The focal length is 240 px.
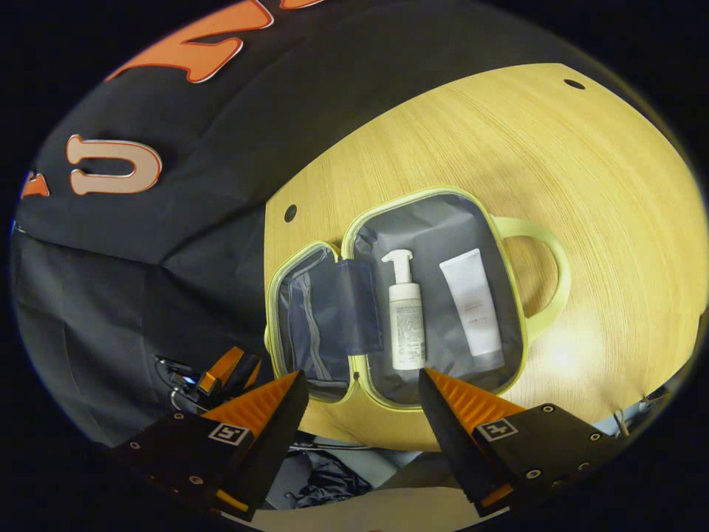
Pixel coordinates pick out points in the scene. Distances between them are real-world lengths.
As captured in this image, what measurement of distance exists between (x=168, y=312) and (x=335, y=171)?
0.804 m

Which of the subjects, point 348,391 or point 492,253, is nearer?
point 492,253

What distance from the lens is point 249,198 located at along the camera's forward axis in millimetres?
638

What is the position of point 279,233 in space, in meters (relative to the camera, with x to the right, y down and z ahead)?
(-0.211, -0.104, 0.641)

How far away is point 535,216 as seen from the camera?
0.259m

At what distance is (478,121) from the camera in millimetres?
330

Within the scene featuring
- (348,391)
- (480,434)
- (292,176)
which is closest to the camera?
(480,434)

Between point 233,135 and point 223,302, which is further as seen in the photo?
point 223,302

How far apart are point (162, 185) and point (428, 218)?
2.002ft

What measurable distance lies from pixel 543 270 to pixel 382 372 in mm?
283

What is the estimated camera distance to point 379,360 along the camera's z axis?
12.89 inches

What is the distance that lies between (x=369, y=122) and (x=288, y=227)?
1.283 feet

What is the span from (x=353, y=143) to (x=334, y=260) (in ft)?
1.168

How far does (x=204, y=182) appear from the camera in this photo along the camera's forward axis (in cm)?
48.9

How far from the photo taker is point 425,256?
1.144ft

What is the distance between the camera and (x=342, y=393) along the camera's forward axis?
339 millimetres

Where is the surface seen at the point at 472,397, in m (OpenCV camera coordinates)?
(0.063, 0.078, 0.096)

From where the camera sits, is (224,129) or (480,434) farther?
(224,129)

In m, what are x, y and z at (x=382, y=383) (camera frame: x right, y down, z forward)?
(0.042, 0.196, 0.307)

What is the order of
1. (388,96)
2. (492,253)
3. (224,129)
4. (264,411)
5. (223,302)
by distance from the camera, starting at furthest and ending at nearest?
(223,302)
(388,96)
(224,129)
(492,253)
(264,411)

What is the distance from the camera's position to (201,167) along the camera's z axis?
0.438 meters

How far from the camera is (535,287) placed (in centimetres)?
24.4

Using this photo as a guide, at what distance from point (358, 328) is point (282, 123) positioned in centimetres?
49.9
